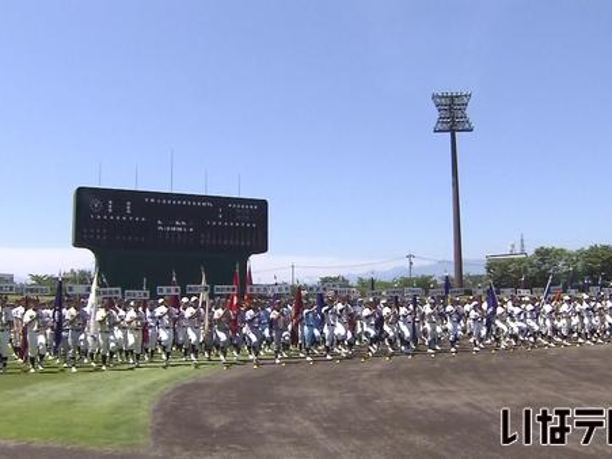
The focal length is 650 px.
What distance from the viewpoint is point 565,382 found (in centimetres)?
1887

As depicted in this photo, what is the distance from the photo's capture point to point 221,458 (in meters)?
11.0

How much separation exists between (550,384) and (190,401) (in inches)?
397

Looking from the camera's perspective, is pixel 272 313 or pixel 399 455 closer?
pixel 399 455

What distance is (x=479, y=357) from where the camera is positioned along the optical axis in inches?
996

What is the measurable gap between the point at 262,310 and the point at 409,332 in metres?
6.47

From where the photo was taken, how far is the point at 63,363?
23600mm

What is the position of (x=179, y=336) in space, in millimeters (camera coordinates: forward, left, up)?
(23951, 4669, -3945)

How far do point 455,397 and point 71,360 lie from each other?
1452cm

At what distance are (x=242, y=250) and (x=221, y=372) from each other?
22.4 metres

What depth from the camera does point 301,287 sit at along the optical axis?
2689 centimetres

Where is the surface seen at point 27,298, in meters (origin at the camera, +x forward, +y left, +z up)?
(23.47, 10.07, -2.48)

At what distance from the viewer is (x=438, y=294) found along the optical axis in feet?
99.3

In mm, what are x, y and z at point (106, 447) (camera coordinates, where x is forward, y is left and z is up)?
(11620, 3577, -3908)

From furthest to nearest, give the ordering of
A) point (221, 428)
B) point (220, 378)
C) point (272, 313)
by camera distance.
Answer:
1. point (272, 313)
2. point (220, 378)
3. point (221, 428)

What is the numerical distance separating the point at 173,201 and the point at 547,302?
76.2 ft

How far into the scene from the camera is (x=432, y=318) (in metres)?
28.2

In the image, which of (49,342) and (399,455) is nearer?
(399,455)

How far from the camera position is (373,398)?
16.1 m

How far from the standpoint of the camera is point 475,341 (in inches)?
1152

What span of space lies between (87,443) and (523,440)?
26.5 feet

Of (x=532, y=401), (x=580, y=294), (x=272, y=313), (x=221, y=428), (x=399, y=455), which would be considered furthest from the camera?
(x=580, y=294)

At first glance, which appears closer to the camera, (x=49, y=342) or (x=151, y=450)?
(x=151, y=450)
